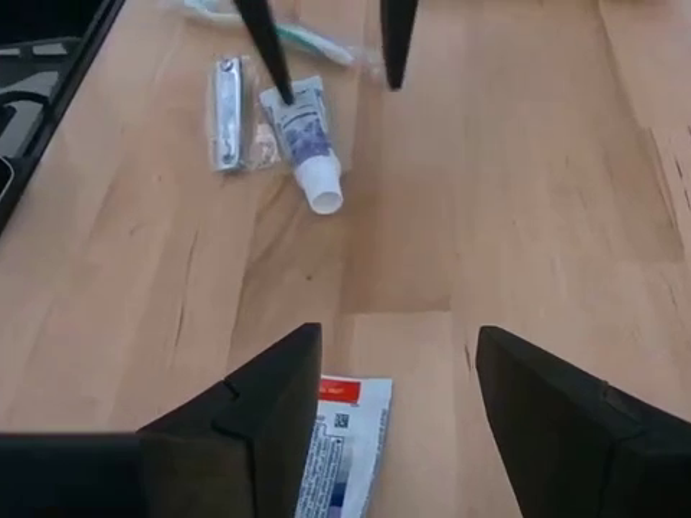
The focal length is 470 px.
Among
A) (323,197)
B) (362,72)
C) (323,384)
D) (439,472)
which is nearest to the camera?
(439,472)

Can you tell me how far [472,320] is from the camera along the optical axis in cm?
18.3

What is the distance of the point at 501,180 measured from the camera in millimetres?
215

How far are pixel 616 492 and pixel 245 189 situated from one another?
0.707 feet

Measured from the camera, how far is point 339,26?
300mm

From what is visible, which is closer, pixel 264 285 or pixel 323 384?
pixel 323 384

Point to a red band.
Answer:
(341, 390)

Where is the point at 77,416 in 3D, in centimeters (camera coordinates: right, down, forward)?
(-11.1, 6.5, 19.6)

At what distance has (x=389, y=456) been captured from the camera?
0.16m

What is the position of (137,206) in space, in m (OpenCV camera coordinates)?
(-0.110, -0.028, 0.252)

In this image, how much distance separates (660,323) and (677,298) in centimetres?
1.3

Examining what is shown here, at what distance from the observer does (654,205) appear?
0.633 ft

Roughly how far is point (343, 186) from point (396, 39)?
7.3 cm

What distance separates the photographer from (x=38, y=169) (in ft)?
0.93

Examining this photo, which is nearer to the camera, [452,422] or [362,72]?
[452,422]

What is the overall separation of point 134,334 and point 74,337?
0.100 ft

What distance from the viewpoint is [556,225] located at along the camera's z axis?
197 millimetres

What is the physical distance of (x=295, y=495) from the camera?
8.5 centimetres
